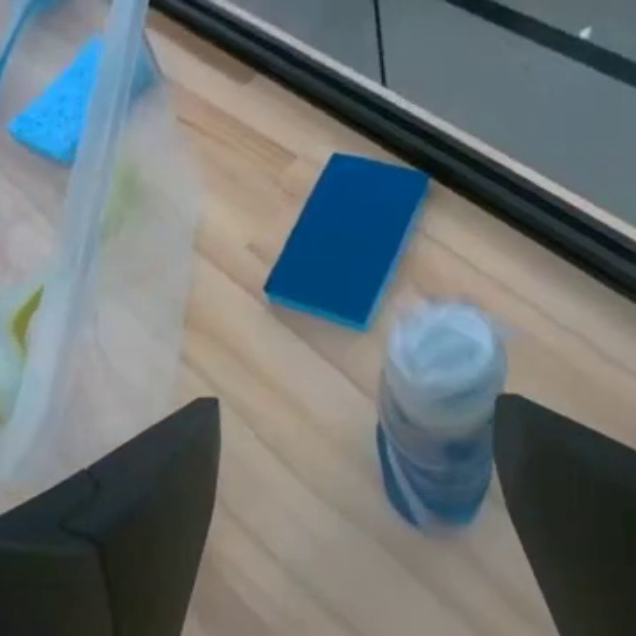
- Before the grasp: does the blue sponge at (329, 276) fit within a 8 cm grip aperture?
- Yes
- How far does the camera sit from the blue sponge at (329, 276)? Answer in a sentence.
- Judging by eye, the blue sponge at (329, 276) is 32.8 cm from the camera.
